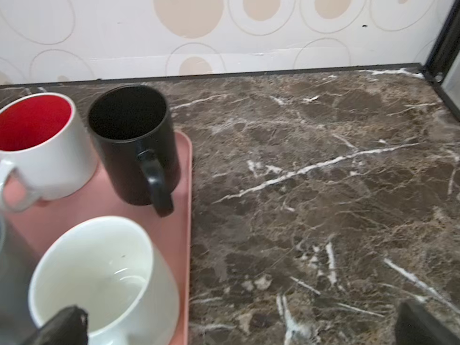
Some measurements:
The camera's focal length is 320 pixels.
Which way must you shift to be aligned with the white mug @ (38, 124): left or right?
Left!
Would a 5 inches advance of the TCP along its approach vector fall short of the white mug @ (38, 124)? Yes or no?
Yes.
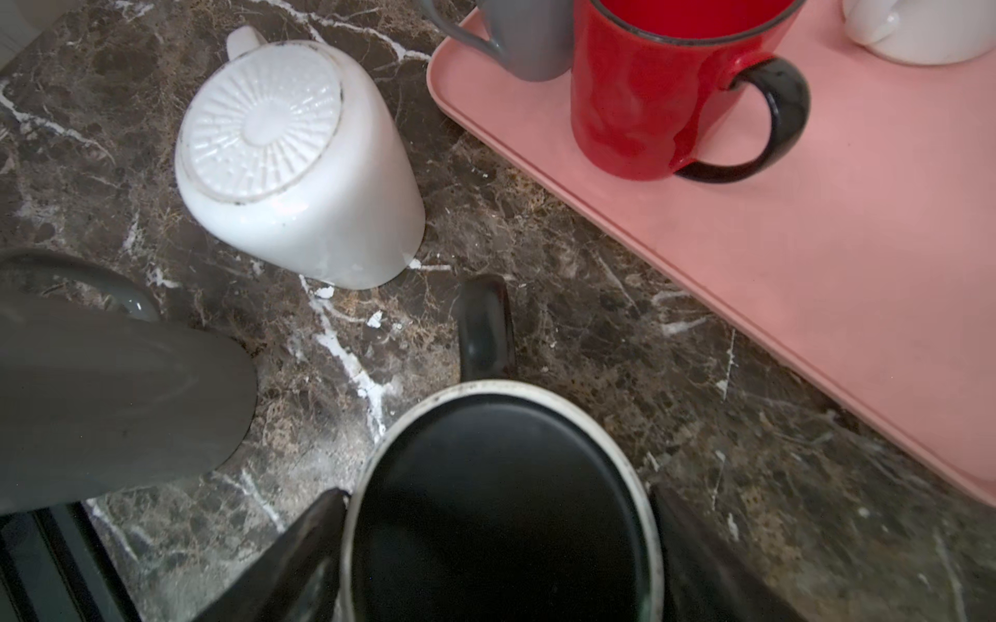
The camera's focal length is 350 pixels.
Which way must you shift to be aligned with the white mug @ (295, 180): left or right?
Left!
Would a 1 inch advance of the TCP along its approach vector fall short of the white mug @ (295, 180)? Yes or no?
Yes.
